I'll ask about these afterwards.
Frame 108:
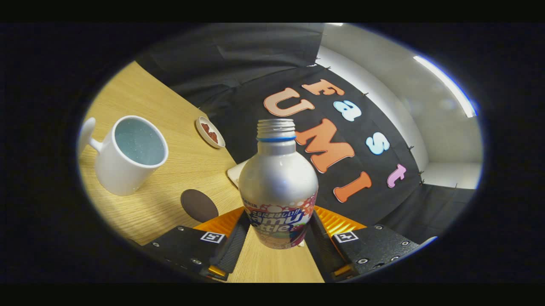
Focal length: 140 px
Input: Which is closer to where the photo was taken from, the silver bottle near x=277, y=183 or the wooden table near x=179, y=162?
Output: Going with the silver bottle.
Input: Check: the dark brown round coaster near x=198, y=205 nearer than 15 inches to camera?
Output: Yes
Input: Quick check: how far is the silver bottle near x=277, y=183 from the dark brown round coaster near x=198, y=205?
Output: It comes to 10.2 inches.
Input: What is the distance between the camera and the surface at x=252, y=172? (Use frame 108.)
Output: I'd say 4.0 inches.
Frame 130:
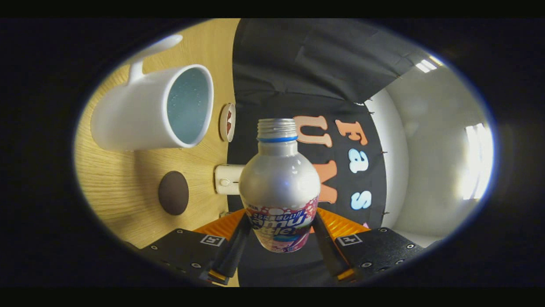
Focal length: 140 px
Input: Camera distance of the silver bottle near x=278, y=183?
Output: The silver bottle near x=278, y=183 sits about 3.6 inches away.
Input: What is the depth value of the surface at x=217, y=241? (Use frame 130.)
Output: Looks like 2.8 inches.
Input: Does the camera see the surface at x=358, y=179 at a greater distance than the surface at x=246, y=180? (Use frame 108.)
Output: Yes
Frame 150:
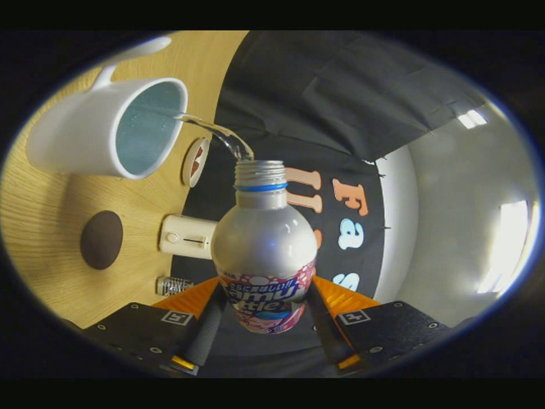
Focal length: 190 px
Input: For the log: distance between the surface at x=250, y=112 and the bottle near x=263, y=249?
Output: About 38.2 inches apart.
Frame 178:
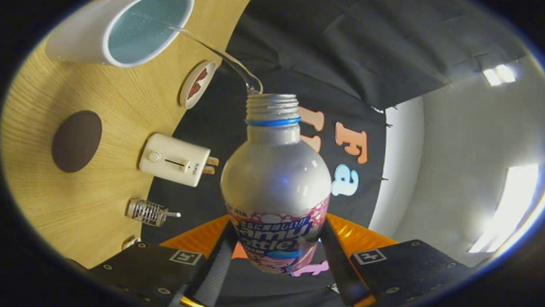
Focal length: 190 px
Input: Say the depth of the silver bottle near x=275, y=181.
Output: It's about 3.7 inches away.
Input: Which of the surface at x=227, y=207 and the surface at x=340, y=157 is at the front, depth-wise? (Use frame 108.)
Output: It's the surface at x=227, y=207.
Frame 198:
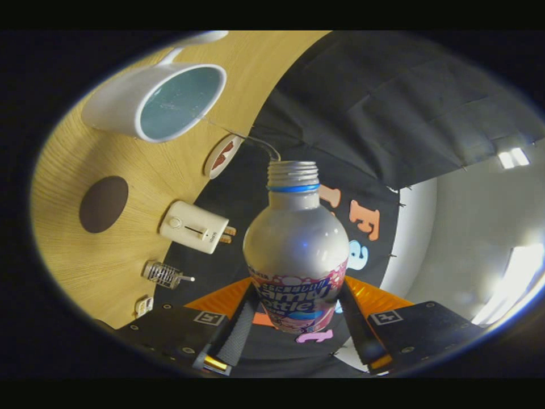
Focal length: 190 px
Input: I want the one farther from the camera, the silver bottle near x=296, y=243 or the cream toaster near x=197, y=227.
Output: The cream toaster, I'd say.
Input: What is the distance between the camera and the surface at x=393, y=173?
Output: I'd estimate 39.6 inches.
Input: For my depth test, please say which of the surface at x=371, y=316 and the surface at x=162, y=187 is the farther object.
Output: The surface at x=162, y=187 is more distant.
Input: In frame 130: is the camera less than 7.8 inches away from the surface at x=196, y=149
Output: No
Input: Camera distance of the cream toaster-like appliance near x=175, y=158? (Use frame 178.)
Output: Close to 17.8 inches.
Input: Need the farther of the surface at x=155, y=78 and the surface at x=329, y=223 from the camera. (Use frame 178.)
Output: The surface at x=155, y=78 is deeper.
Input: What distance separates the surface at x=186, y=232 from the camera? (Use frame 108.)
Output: 2.8 inches or so.
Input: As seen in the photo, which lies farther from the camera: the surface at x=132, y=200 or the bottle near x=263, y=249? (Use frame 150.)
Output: The surface at x=132, y=200, by depth.
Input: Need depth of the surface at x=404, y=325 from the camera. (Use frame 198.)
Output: Estimated at 2.0 inches.
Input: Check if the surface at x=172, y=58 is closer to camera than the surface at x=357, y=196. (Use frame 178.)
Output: Yes
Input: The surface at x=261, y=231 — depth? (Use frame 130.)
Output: Looks like 4.3 inches.
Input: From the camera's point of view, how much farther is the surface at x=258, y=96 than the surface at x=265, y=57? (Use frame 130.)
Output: Depth difference is 11.0 inches.
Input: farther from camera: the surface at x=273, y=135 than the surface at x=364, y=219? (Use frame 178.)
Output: No
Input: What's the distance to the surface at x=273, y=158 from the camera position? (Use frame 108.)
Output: Estimated at 3.9 inches.
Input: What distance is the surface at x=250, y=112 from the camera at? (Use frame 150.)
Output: Around 33.8 inches.
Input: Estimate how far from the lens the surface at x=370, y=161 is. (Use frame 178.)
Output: Roughly 44.9 inches from the viewpoint.
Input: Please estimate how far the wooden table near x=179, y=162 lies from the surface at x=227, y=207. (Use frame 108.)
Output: They're about 8.0 inches apart.
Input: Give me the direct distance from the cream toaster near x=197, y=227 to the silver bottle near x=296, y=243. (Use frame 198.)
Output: ~17.4 inches
